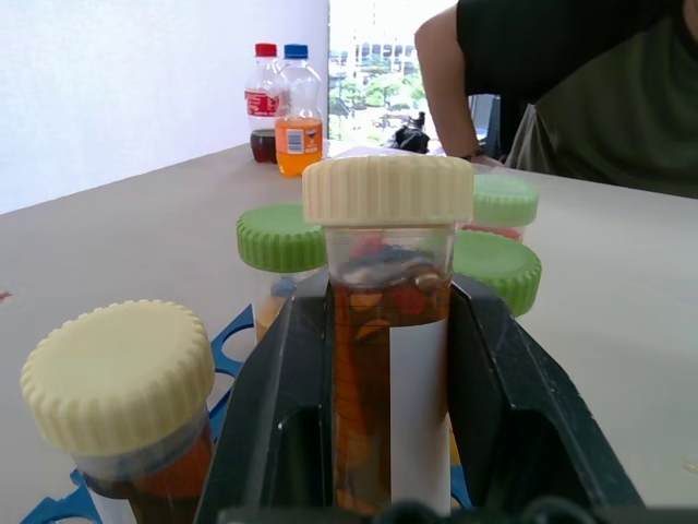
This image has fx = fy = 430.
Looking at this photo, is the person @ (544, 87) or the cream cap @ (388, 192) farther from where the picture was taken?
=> person
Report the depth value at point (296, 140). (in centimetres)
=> 57.4
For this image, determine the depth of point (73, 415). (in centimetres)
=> 8.5
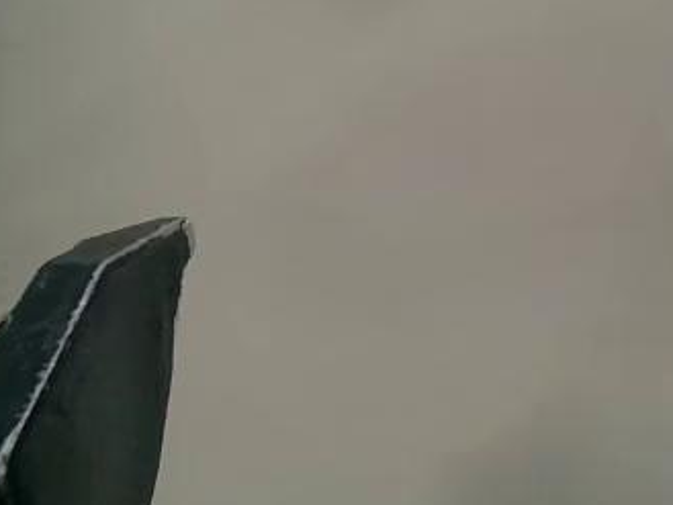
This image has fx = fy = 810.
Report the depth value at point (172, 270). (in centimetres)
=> 9.6
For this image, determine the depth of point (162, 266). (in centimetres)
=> 9.2
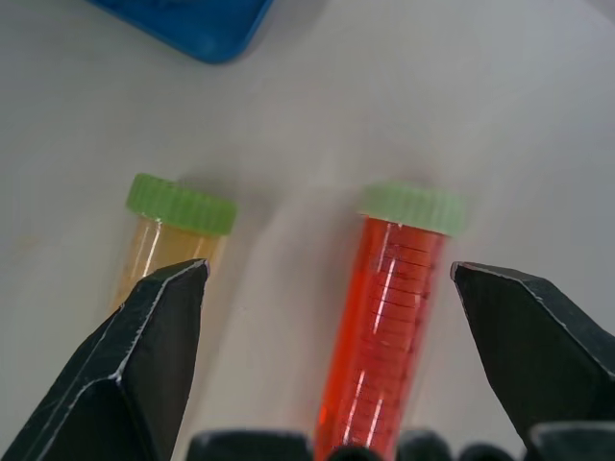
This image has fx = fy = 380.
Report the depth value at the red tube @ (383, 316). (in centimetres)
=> 12.6
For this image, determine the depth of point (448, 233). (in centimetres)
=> 12.9
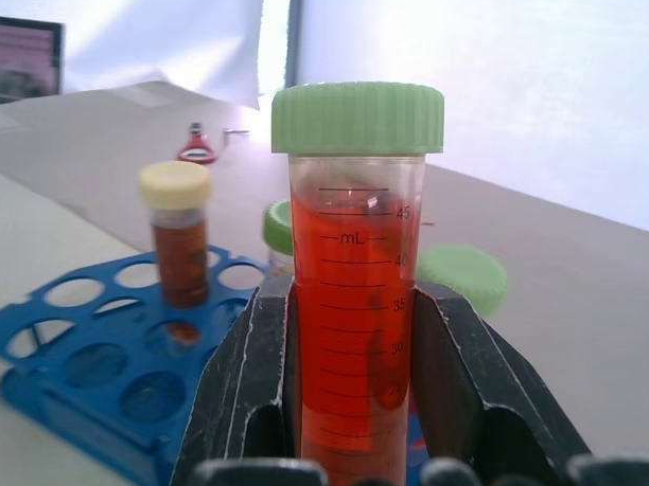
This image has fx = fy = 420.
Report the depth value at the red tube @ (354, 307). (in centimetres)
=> 8.2
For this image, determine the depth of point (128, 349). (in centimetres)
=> 19.7
